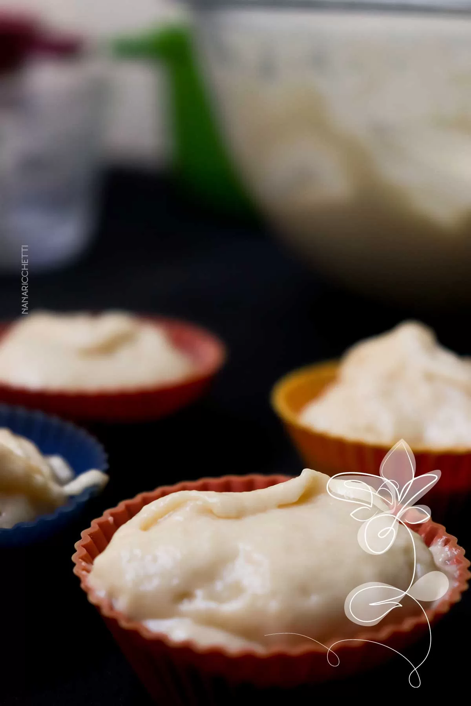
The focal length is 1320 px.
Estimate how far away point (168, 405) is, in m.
0.402
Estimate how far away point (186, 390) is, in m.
0.402
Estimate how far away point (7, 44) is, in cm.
52.2
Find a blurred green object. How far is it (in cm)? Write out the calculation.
Location: (191, 120)
Edge pixels: (153, 31), (234, 213)
Span in pixels = sqrt((234 - 153)^2 + (213 - 31)^2) = 199 px
Physical span ≈ 9.5 cm
Distance from the camera = focal length * physical span / span in pixels = 1320 * 9.5 / 199 = 63.0 cm
